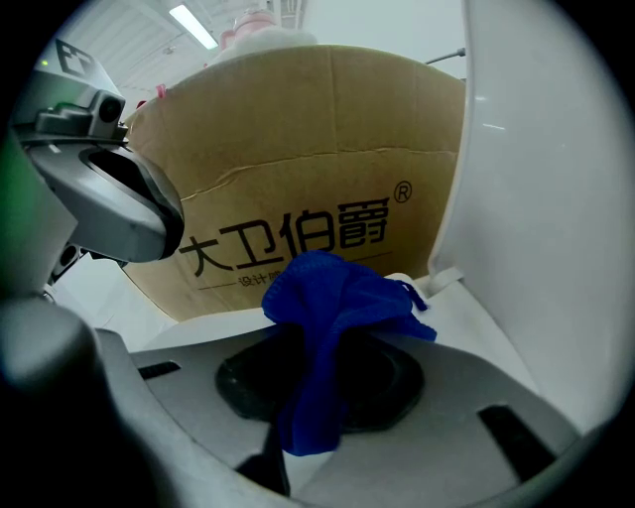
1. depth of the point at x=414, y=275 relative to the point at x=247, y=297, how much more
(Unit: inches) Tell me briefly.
About 2.4 inches further away.
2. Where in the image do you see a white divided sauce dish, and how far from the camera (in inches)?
I can't answer that: there isn't a white divided sauce dish in the photo.
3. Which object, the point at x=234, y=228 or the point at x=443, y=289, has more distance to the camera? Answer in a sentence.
The point at x=234, y=228 sits farther back.
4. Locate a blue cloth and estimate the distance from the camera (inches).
x=333, y=297, 4.0 inches
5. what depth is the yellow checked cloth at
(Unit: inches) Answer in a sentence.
No yellow checked cloth in view, so I can't say.
